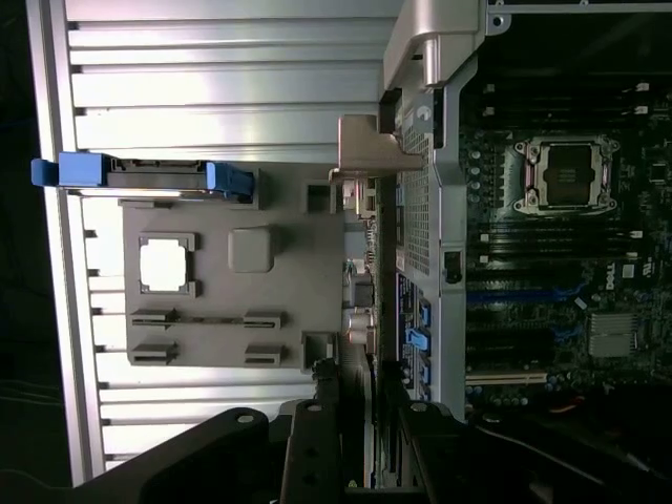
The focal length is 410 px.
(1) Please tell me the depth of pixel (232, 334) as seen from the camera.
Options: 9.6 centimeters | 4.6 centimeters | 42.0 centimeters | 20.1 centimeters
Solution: 42.0 centimeters
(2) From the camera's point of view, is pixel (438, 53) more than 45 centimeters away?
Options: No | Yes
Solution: No
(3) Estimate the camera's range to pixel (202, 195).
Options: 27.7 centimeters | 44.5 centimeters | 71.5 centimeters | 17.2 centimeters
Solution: 27.7 centimeters
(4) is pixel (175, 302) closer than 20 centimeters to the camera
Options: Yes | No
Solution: No
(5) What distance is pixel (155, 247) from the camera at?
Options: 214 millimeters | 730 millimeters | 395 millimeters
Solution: 395 millimeters
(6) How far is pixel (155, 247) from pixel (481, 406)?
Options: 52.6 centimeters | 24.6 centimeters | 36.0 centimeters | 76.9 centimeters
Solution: 36.0 centimeters
